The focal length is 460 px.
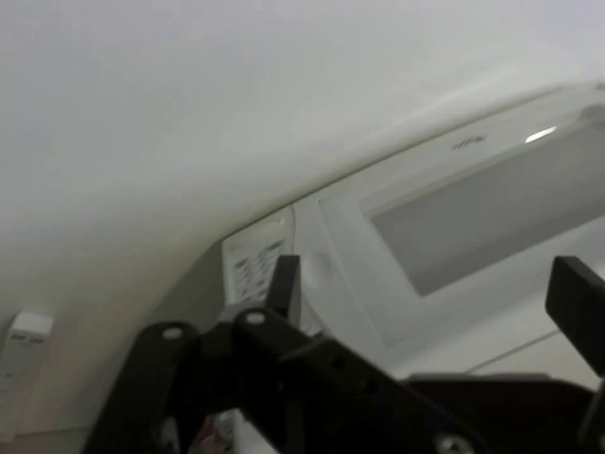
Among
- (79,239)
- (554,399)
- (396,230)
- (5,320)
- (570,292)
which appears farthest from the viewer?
(5,320)

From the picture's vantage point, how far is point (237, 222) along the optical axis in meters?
0.570

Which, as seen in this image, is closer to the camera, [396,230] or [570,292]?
[570,292]

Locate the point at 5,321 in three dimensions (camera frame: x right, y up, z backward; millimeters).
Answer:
(-357, -115, -587)

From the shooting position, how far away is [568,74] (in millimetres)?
537

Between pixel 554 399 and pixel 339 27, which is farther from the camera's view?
pixel 339 27

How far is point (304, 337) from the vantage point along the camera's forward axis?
0.105m

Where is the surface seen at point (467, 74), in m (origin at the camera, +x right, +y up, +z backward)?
(0.190, 0.176, -0.519)

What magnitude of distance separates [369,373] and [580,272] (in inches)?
3.46

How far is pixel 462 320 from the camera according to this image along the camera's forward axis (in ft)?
1.086

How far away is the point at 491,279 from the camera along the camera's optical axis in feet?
1.138

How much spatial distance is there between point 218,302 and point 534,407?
1.872 ft

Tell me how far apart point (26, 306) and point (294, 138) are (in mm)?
380

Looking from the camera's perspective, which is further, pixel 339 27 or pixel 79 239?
pixel 79 239

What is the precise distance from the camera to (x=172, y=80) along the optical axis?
475mm

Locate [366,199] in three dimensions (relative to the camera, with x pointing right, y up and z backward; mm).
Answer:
(71, 30, -506)

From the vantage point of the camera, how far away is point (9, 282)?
561 mm

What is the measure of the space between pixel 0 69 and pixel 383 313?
1.347 ft

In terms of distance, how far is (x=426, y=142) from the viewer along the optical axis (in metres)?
0.550

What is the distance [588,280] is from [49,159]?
50.8cm

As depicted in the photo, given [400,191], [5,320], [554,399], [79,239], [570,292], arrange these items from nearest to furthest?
[554,399] < [570,292] < [400,191] < [79,239] < [5,320]

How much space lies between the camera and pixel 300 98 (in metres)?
0.504

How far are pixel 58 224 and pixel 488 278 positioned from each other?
1.490 ft
